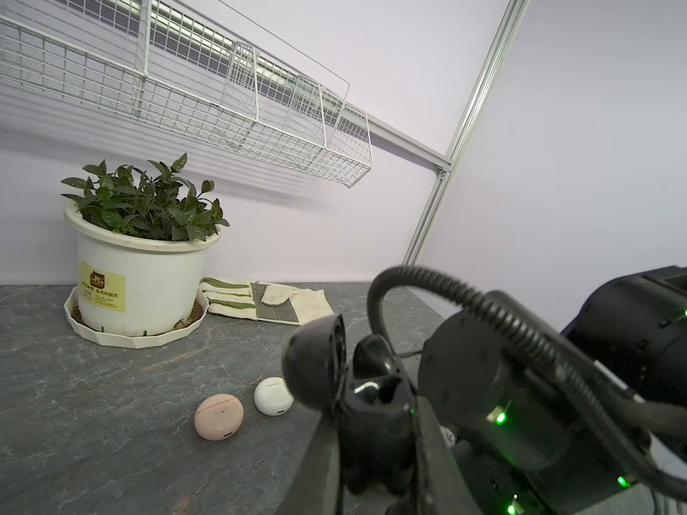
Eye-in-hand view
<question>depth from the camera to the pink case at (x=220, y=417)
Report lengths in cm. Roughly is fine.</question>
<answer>33 cm.</answer>
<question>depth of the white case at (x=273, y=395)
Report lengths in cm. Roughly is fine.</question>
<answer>38 cm.</answer>
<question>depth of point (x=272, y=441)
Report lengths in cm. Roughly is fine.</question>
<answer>35 cm.</answer>
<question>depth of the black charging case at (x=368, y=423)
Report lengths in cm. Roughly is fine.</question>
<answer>7 cm.</answer>
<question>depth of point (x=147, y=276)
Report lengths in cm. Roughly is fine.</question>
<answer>38 cm.</answer>
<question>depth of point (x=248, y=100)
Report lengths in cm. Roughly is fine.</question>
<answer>51 cm.</answer>
